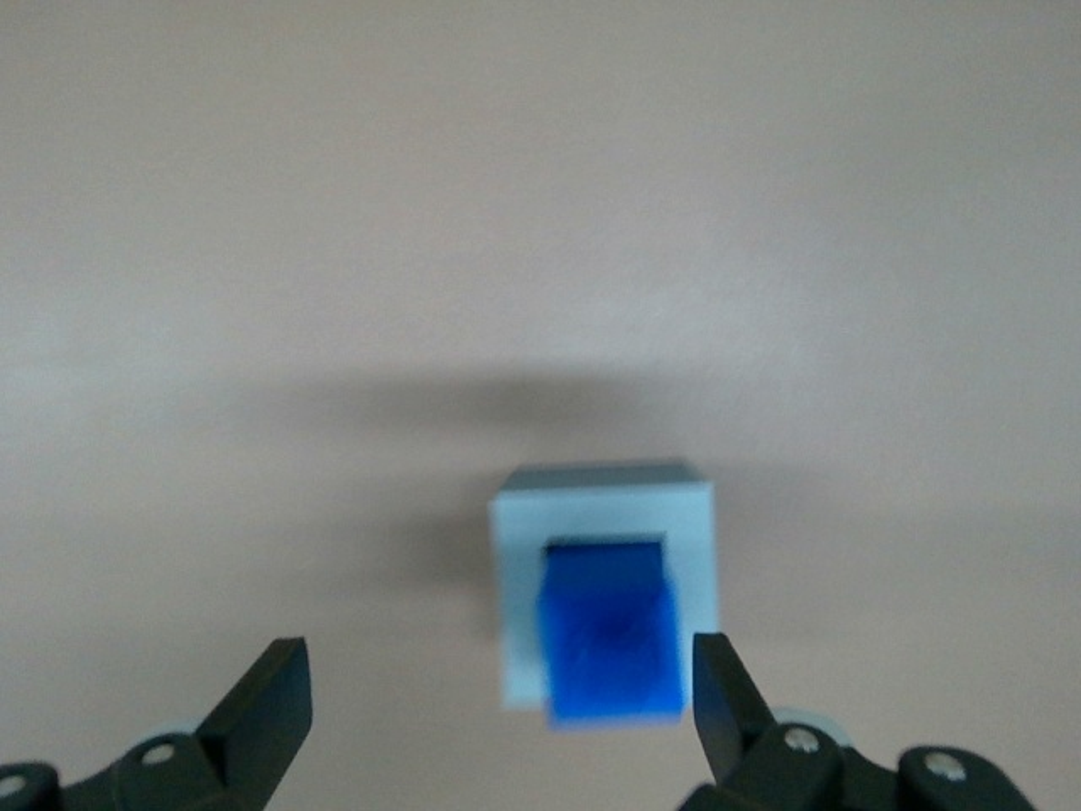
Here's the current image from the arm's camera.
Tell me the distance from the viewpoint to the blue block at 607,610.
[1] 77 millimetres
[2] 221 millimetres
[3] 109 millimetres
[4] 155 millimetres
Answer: [2] 221 millimetres
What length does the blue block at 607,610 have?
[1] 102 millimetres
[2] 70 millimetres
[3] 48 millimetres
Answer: [2] 70 millimetres
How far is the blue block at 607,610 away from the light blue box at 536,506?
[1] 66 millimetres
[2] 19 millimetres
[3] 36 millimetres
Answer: [1] 66 millimetres
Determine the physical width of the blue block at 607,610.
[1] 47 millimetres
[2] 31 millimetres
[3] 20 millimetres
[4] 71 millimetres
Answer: [1] 47 millimetres
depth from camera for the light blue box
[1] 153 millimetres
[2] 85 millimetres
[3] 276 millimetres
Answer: [3] 276 millimetres
